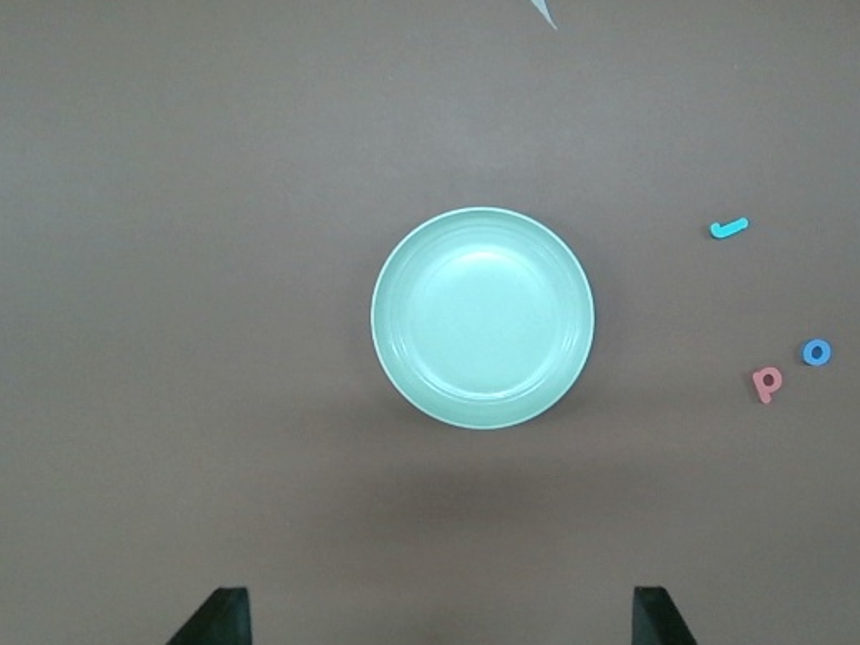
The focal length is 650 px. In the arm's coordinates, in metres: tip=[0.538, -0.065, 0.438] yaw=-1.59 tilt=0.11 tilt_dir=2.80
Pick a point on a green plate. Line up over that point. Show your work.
Green plate: at (481, 303)
Going straight down, the gripper lands at: (489, 334)
Offset right in the image: about -0.006 m
Offset up in the image: about 0.028 m
Image right, in the arm's axes = (cos(yaw), sin(yaw)) = (cos(-1.59), sin(-1.59)) = (-0.019, -1.000)
Image up, in the arm's axes = (-sin(yaw), cos(yaw)) = (1.000, -0.019)
Move = offset right * image right + offset up * image up = -0.006 * (-0.019, -1.000) + 0.028 * (1.000, -0.019) = (0.028, 0.005) m
Goal = tip + move = (0.538, -0.065) + (0.028, 0.005) = (0.566, -0.060) m
Distance to move = sqrt(0.028^2 + 0.005^2) = 0.028 m
Lined up to begin with (within 0.02 m)? 0.028 >= 0.02, so no
